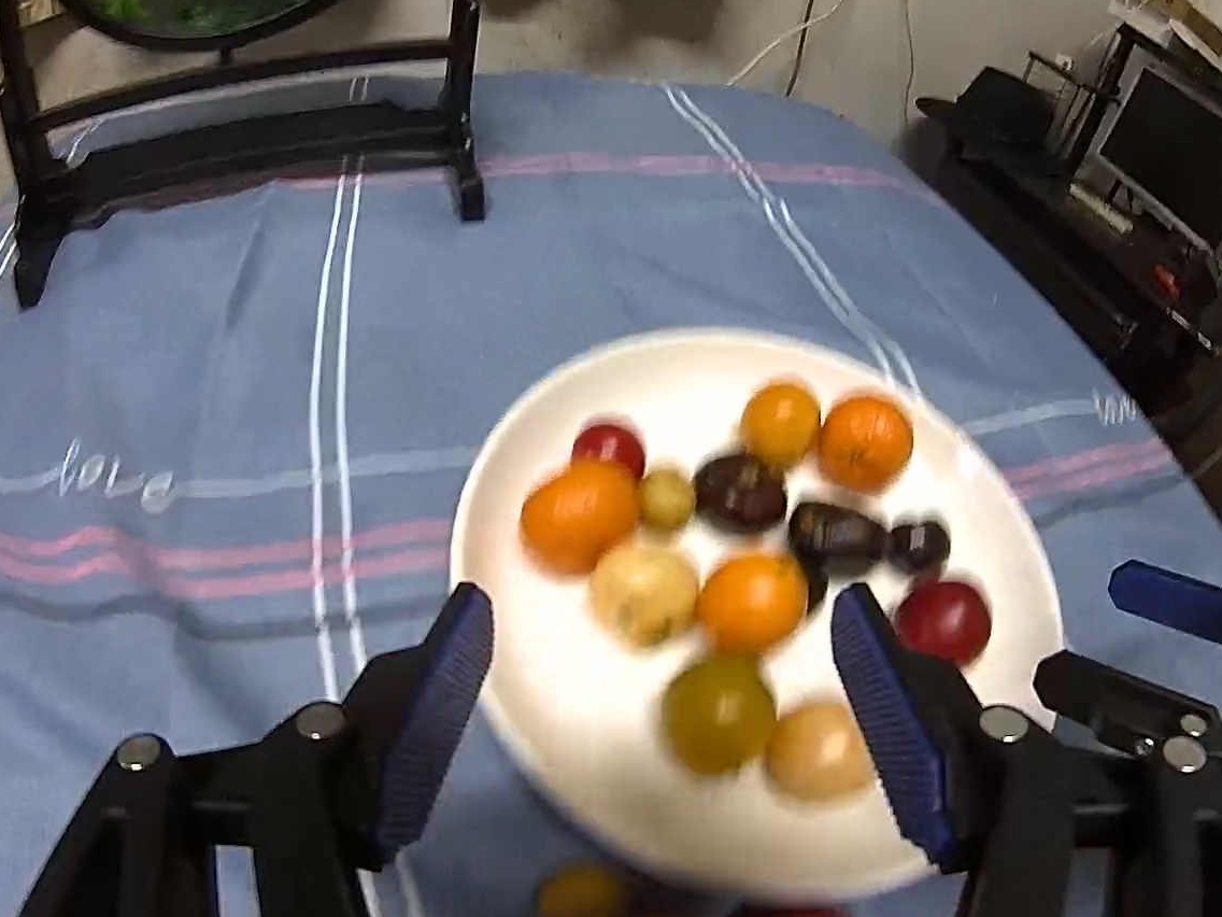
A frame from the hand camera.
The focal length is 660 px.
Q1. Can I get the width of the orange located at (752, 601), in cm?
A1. 3.8

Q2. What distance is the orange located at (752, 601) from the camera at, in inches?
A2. 8.2

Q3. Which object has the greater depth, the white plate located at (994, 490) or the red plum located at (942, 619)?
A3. white plate

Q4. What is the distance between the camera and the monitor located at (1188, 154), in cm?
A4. 98.0

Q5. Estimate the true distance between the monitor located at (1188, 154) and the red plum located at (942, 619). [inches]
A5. 56.0

